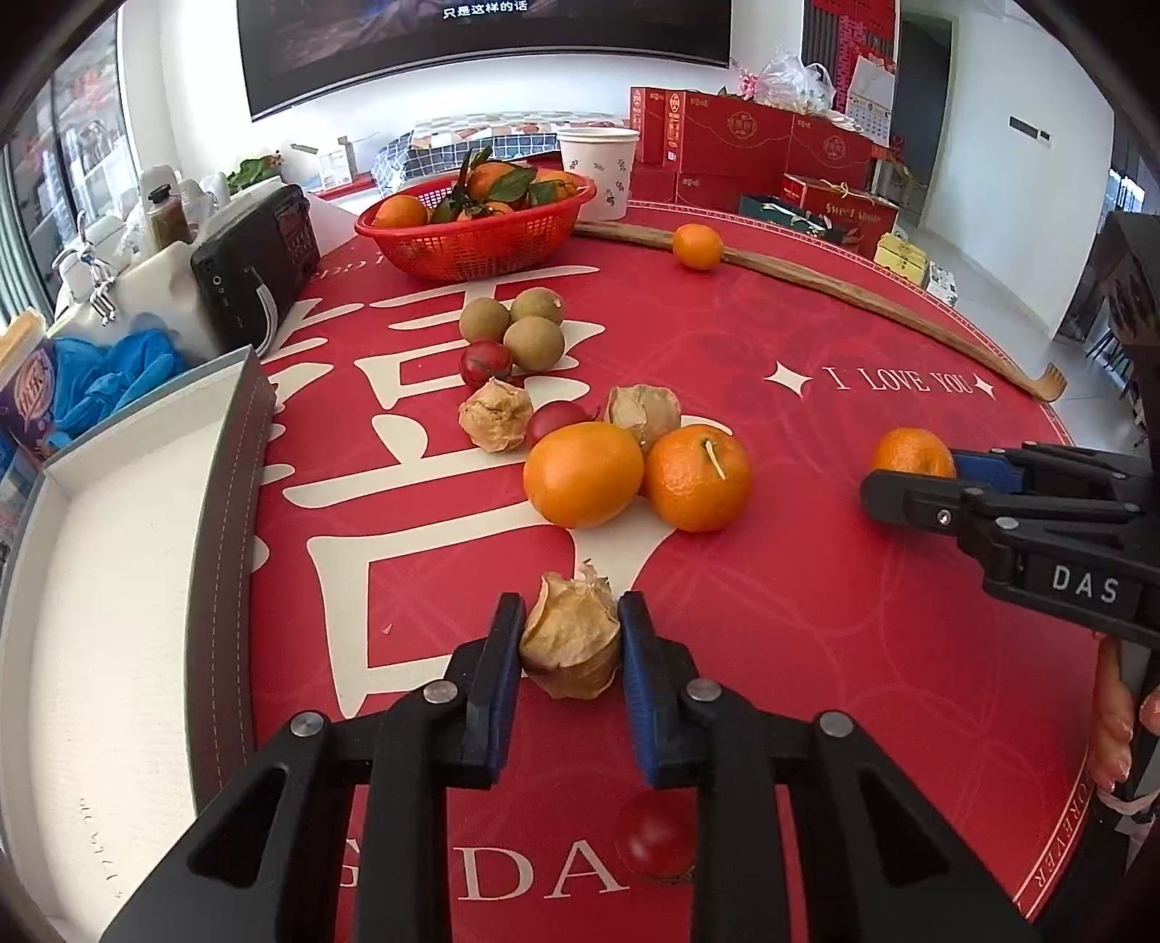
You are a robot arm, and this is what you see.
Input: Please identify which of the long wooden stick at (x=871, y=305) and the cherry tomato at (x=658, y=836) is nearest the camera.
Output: cherry tomato
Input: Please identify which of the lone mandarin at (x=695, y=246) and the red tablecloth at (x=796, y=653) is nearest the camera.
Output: red tablecloth
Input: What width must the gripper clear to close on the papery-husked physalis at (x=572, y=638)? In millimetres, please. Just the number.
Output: 23
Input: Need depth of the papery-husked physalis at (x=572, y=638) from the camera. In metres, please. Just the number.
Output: 0.101
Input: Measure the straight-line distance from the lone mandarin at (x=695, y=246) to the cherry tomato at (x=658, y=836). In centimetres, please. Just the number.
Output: 30.0
